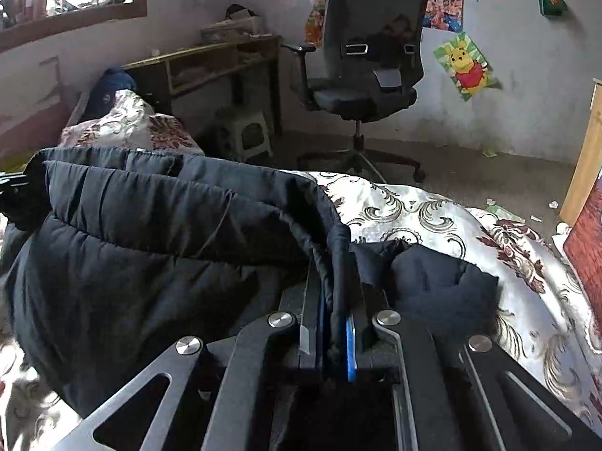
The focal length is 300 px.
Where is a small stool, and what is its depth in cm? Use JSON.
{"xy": [243, 133], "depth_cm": 159.1}
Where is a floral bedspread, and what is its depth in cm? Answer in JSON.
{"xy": [537, 303], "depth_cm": 26.4}
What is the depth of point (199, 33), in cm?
145.1
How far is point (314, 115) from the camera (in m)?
1.98
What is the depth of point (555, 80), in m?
1.43
